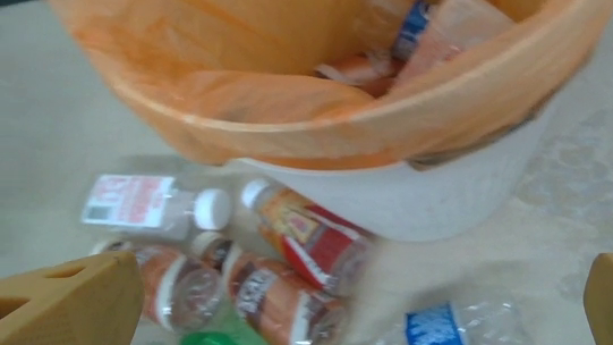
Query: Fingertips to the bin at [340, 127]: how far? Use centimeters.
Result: 5.4 cm
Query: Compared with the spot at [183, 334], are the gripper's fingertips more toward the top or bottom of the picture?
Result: top
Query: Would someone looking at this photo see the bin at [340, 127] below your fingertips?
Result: no
